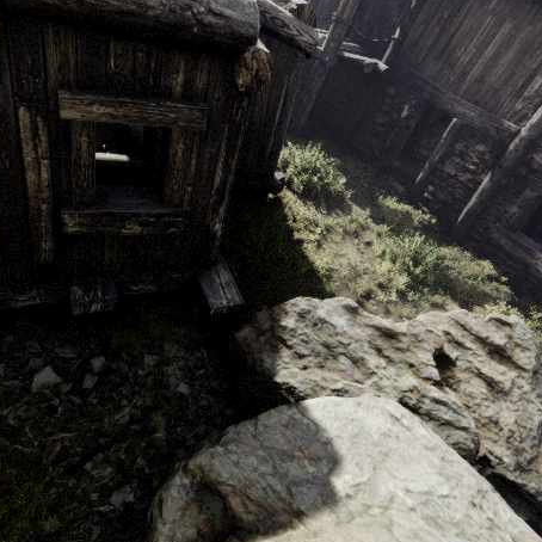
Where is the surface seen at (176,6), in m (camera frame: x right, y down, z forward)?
(-0.77, -2.12, 2.95)

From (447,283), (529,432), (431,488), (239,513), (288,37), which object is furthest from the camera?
(447,283)

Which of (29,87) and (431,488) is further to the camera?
(431,488)

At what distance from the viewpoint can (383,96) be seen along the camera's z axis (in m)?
11.5

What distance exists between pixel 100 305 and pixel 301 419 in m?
2.42

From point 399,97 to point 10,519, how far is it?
12044 millimetres

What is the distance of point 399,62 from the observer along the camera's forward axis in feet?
35.9

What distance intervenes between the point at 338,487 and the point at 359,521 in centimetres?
28

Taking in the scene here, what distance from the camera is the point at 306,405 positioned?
139 inches

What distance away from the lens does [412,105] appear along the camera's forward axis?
1059 centimetres

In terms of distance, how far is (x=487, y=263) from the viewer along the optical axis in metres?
9.10

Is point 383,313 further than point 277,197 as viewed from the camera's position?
No

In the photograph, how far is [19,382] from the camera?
12.1ft

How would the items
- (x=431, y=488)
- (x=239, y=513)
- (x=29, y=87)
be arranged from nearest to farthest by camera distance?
(x=239, y=513)
(x=29, y=87)
(x=431, y=488)

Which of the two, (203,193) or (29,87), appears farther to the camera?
(203,193)

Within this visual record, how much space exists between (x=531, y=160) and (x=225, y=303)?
24.6 feet

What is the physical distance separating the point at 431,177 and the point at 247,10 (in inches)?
322

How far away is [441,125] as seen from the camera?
1916 centimetres

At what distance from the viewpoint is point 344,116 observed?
1278cm

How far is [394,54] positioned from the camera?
11.1 meters

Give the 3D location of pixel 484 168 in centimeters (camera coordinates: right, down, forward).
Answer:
(482, -236, 918)

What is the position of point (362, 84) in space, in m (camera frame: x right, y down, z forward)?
(2.80, -5.89, 12.18)

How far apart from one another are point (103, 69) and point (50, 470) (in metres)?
3.50
